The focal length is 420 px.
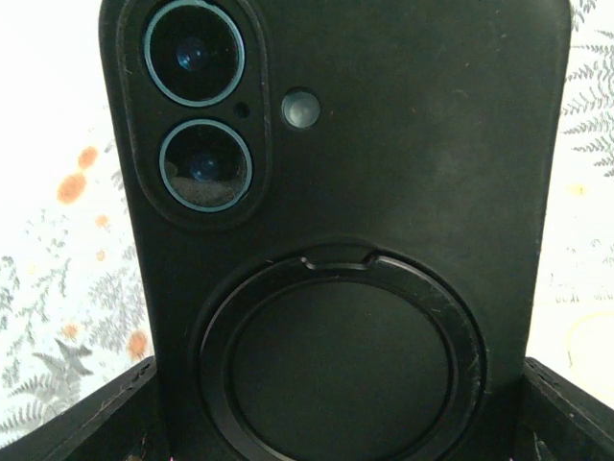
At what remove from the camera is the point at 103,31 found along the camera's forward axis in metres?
0.063

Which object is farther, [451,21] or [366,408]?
[366,408]

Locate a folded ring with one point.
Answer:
(342, 370)

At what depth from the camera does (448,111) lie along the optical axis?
0.211ft

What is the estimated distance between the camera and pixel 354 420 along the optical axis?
0.267 ft

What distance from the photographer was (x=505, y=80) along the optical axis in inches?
2.46

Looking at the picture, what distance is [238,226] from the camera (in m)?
0.072

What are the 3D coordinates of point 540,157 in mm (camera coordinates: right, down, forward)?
(39, -12, 66)

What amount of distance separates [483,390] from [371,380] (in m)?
0.022

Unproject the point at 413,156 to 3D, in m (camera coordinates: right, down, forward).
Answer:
(0.017, -0.012, 0.067)

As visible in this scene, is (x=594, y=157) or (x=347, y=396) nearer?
(x=347, y=396)

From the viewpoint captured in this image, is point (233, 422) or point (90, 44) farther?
point (90, 44)

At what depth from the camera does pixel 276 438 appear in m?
0.083

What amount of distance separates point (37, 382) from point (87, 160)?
0.241 meters

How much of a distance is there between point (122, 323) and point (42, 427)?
14.76 inches

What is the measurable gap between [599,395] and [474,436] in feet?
0.839

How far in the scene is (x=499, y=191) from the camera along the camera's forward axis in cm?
6.8

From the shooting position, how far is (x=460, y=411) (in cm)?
8.0

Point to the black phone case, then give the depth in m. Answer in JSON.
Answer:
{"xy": [425, 173], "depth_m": 0.067}
